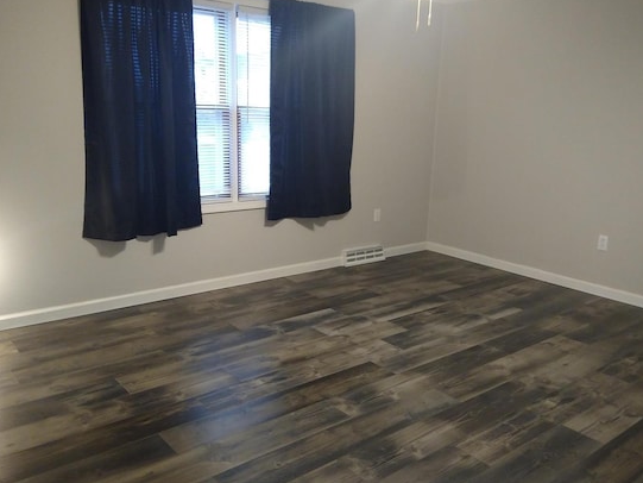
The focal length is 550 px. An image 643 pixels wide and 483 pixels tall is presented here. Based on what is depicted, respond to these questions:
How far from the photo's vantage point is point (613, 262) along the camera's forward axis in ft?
14.2

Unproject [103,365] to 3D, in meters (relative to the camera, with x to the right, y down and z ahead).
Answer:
(-1.18, 0.67, 3.03)

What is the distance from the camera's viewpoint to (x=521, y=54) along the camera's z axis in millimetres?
4686

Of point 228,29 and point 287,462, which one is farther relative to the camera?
point 228,29

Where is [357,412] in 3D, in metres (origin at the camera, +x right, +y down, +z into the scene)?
(0.17, 0.81, 2.65)

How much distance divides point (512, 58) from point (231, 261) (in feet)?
9.67

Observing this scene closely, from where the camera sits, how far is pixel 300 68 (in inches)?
169

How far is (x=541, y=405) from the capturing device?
277cm

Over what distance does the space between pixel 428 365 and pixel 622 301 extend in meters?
2.10

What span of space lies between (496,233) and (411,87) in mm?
1570

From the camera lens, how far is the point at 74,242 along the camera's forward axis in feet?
11.7

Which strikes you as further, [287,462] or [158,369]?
[158,369]

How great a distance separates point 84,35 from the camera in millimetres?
3337

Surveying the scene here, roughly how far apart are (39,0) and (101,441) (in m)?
2.47

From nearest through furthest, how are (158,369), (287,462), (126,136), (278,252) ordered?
(287,462) < (158,369) < (126,136) < (278,252)

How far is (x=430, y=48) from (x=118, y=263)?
135 inches

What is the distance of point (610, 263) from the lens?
4.34 meters

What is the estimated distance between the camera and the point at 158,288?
4.00 meters

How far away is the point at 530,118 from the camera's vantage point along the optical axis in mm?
4700

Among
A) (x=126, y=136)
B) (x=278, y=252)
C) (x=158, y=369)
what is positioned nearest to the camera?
(x=158, y=369)

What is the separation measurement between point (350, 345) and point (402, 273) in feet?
5.46

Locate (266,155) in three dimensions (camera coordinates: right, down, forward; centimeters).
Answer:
(-43, -68, 436)

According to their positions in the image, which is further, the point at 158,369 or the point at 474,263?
the point at 474,263
